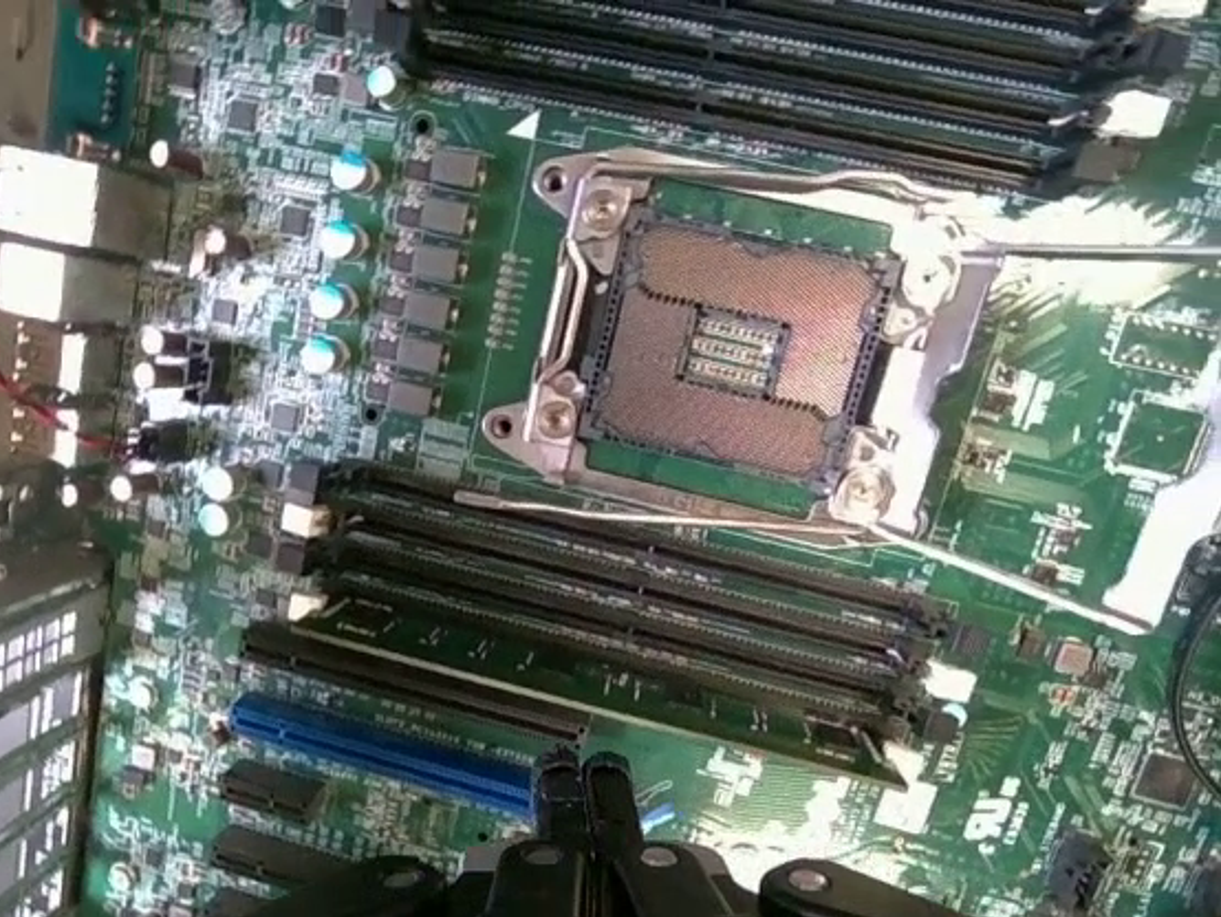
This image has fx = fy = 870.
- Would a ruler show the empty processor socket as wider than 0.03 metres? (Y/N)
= Y
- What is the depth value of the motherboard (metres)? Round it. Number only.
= 0.19
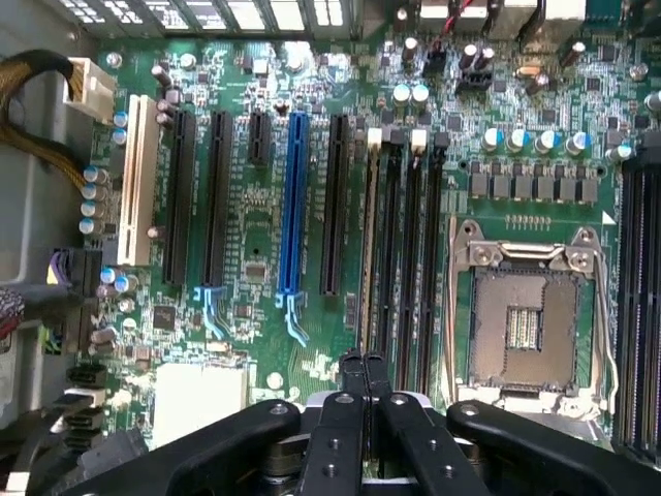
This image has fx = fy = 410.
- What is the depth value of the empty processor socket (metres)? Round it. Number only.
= 0.20
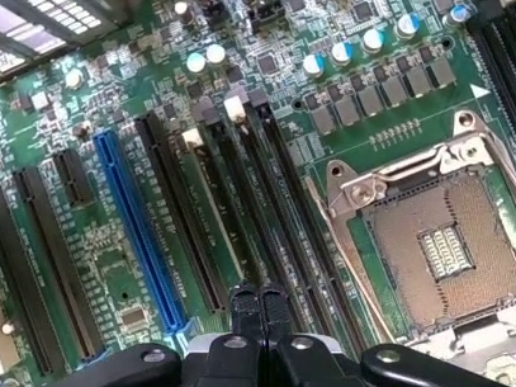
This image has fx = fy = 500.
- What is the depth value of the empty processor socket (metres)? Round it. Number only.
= 0.20
